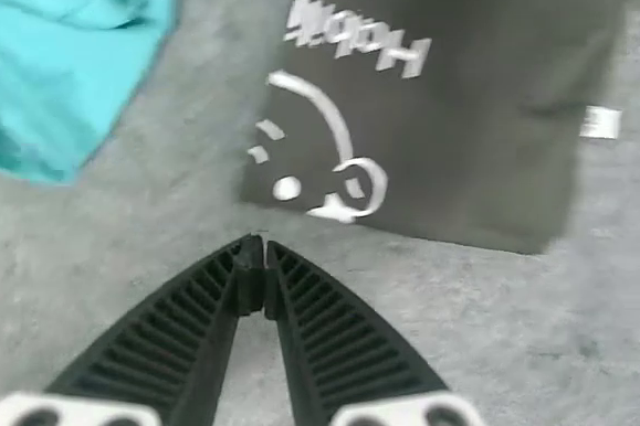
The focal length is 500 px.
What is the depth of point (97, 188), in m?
0.250
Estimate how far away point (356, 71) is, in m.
0.233
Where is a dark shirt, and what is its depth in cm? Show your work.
Position in the image: (453, 93)
Edges: (283, 37), (604, 87)
Size in the image = √((604 - 283)² + (87 - 37)²) = 325 px
Real size ≈ 15.7 cm
Depth = focal length × real size / size in the image = 500 × 15.7 / 325 = 24.2 cm
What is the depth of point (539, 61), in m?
0.234
